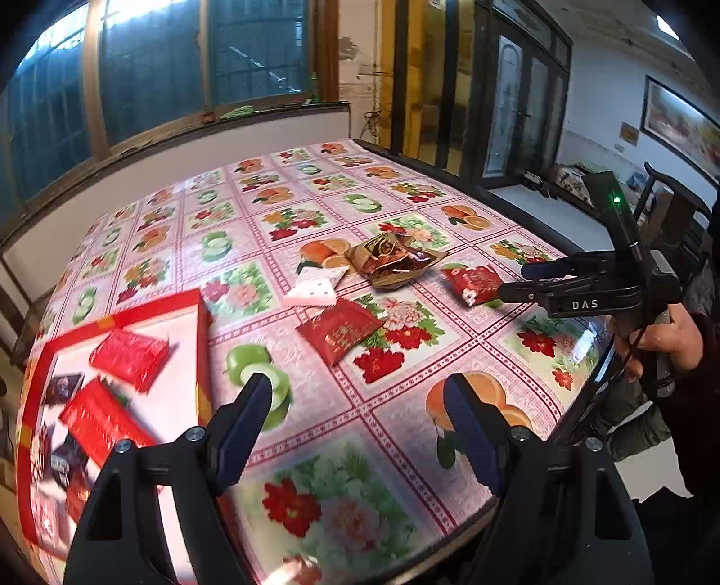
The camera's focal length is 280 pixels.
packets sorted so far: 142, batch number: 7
Give me the range from the camera to the table near (405, 432). Use cm.
=> 17.0 centimeters.
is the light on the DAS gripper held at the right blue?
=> No, it's green.
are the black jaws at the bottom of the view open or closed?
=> Open, nothing between them.
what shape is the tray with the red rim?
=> It's rectangular, with straight sides.
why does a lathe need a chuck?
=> The chuck grips the workpiece so it can spin securely while it's being cut.
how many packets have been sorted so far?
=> 142 packets
